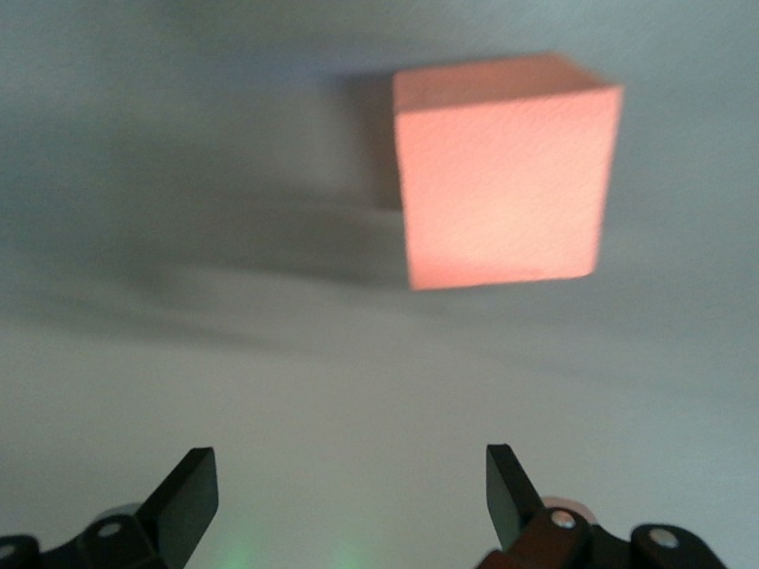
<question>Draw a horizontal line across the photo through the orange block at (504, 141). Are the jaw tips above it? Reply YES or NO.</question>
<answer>NO</answer>
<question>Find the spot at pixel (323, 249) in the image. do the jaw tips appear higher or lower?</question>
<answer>lower</answer>
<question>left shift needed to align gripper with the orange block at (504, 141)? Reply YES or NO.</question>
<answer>NO</answer>
